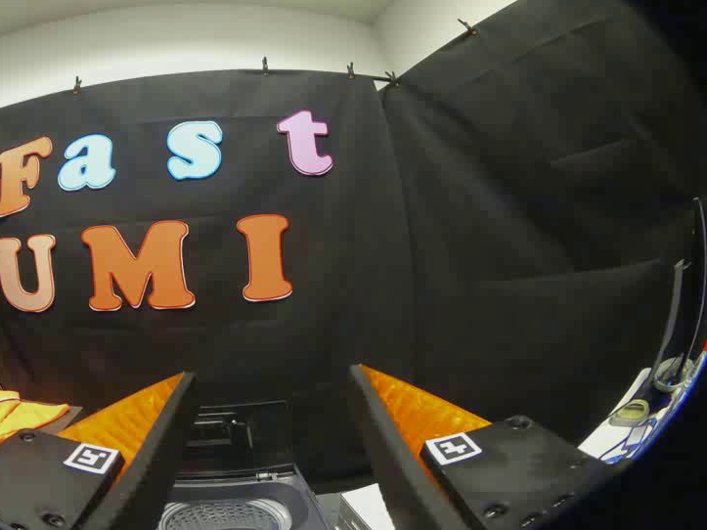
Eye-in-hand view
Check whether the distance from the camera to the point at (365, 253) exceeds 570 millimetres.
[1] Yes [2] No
1
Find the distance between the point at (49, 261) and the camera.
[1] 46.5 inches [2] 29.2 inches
2
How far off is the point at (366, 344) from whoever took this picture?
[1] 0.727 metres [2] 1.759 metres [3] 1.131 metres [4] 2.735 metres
3
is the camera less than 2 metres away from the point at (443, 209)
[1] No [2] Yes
2
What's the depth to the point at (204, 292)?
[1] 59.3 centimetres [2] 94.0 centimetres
2
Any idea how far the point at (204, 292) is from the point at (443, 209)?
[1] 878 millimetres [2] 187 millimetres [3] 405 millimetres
1
